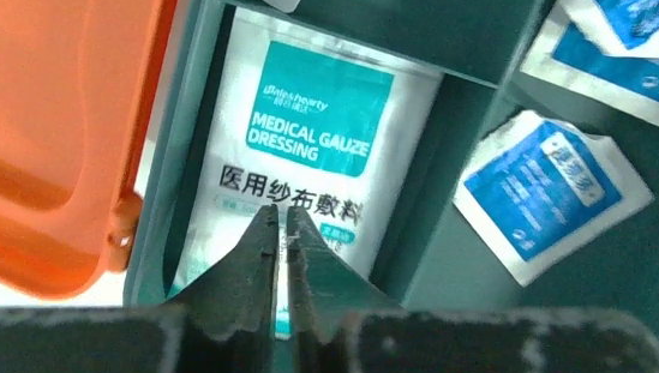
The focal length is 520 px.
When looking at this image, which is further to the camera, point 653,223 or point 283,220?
point 653,223

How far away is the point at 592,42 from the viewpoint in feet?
0.479

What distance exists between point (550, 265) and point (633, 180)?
1.44 inches

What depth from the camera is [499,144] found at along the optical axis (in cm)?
15.8

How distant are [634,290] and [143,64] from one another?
0.161 metres

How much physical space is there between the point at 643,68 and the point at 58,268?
7.28 inches

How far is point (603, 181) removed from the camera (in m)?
0.165

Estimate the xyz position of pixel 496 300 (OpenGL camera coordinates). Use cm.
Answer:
(5.5, -3.8, -18.1)

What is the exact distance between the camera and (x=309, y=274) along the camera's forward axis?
9.3 centimetres

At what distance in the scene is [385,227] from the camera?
159 mm

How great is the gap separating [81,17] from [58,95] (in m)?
0.028

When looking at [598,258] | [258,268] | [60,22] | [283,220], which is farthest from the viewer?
[598,258]

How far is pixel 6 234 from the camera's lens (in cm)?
16.7

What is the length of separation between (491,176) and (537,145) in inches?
0.63

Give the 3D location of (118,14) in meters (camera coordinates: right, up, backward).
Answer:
(-0.059, 0.048, -0.136)

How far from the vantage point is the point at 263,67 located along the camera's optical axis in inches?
5.45

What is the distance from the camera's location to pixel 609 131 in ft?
0.525

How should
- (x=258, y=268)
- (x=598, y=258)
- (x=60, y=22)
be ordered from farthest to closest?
1. (x=598, y=258)
2. (x=60, y=22)
3. (x=258, y=268)

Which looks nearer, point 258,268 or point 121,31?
point 258,268

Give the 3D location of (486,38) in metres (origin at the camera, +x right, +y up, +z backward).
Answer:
(0.042, 0.040, -0.140)

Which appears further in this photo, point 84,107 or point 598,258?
point 598,258

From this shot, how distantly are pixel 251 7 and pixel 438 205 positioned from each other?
7.2 centimetres

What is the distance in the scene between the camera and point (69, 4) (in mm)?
151
